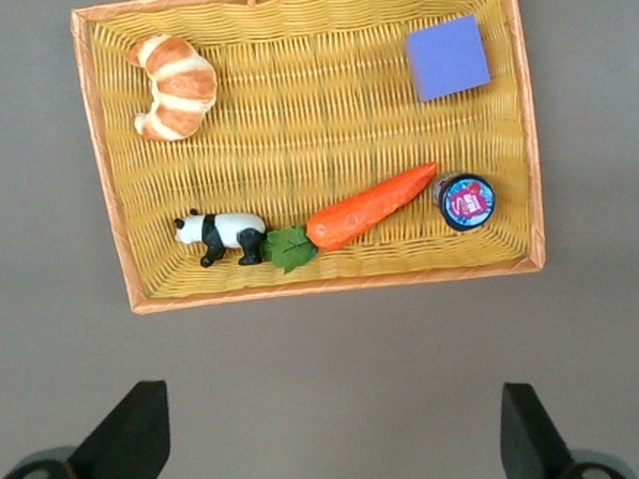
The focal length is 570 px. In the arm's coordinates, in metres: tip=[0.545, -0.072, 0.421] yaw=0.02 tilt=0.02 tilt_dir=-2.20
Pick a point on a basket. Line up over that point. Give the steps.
Basket: at (318, 116)
Spot straight below the gripper: (364, 226)
Gap right in the picture: about -0.046 m
Gap up in the picture: about 0.107 m
Picture right, in the arm's axes = (cos(yaw), sin(yaw)) = (cos(0.02), sin(0.02)) = (1.000, 0.020)
Picture up, in the arm's axes = (-sin(yaw), cos(yaw)) = (-0.020, 1.000)
Move = gap right * picture right + gap up * picture up = -0.046 * (1.000, 0.020) + 0.107 * (-0.020, 1.000) = (-0.048, 0.106) m
New position = tip + move = (0.545, -0.072) + (-0.048, 0.106) = (0.497, 0.034) m
Length of the move = sqrt((-0.048)^2 + 0.106^2) = 0.116 m
Lined up already (within 0.02 m)? 0.116 >= 0.02, so no
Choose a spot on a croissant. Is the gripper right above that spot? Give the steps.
Croissant: at (182, 78)
Spot straight below the gripper: (364, 226)
Gap right in the picture: about -0.163 m
Gap up in the picture: about 0.141 m
Picture right, in the arm's axes = (cos(yaw), sin(yaw)) = (cos(0.02), sin(0.02)) = (1.000, 0.020)
Picture up, in the arm's axes = (-sin(yaw), cos(yaw)) = (-0.020, 1.000)
Move = gap right * picture right + gap up * picture up = -0.163 * (1.000, 0.020) + 0.141 * (-0.020, 1.000) = (-0.166, 0.138) m
New position = tip + move = (0.545, -0.072) + (-0.166, 0.138) = (0.379, 0.066) m
Length of the move = sqrt((-0.166)^2 + 0.138^2) = 0.216 m
Lined up (within 0.02 m)? 0.216 >= 0.02, so no
